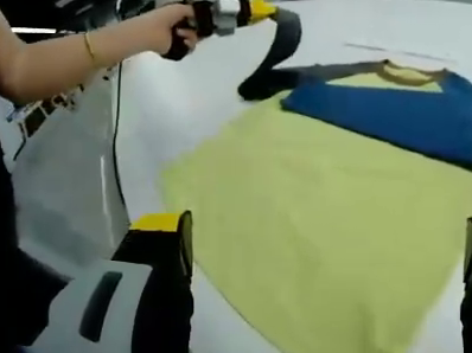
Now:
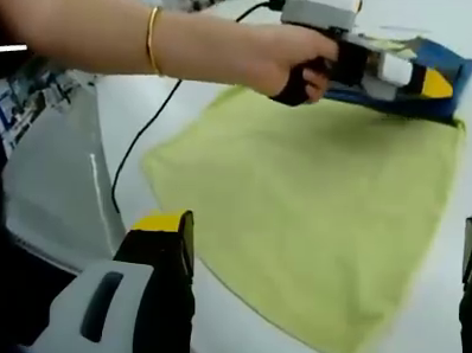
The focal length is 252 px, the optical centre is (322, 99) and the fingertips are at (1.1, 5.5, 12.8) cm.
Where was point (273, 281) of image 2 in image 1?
[286, 311]
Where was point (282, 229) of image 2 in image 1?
[296, 259]
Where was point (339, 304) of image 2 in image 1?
[352, 337]
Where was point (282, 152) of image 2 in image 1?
[300, 180]
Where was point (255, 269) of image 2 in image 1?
[268, 298]
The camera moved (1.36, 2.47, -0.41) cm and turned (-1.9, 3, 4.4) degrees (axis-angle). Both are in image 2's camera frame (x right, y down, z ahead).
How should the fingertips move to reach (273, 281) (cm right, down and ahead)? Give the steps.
Same point in image 1: (286, 311)
Lens distortion: too large to triangulate
Depth by eye: about 15.0 cm
Right of the camera: about -3.7 cm
Down from the camera: about 13.6 cm
From the fingertips = (right, down, depth) - fingertips = (-3.7, 13.6, 15.0) - (1.1, 5.5, 12.8) = (-4.8, 8.1, 2.2) cm
Between the fingers? no
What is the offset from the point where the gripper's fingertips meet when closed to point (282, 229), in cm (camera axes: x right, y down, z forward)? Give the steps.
Same point in image 1: (296, 259)
Lens distortion: too large to triangulate
Depth by eye: about 18.7 cm
Right of the camera: about -3.3 cm
Down from the camera: about 10.7 cm
From the fingertips = (right, down, depth) - fingertips = (-3.3, 10.7, 18.7) - (1.1, 5.5, 12.8) = (-4.4, 5.2, 5.9) cm
Between the fingers? no
